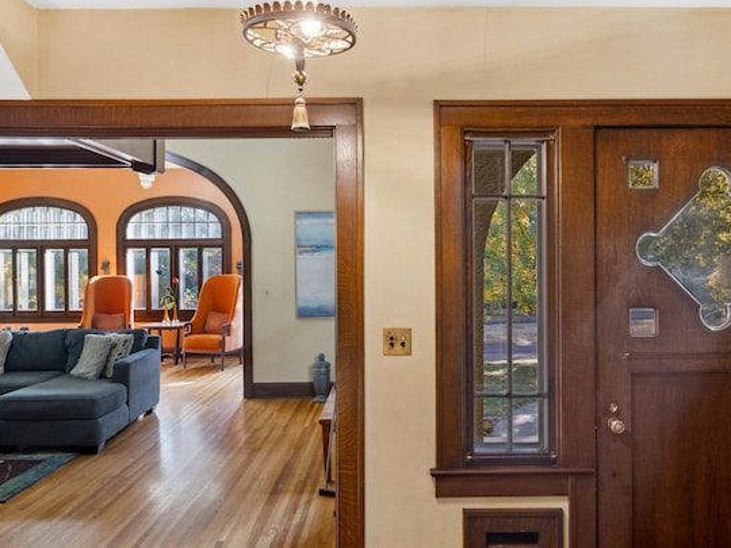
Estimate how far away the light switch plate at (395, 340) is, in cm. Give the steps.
Edge pixels: (382, 341), (412, 341)
True size ≈ 11.9 cm
Size in the image = 412 − 382 = 30 px
Focal length ≈ 530 px
Distance = focal length × true size / size in the image = 530 × 11.9 / 30 = 210.2 cm
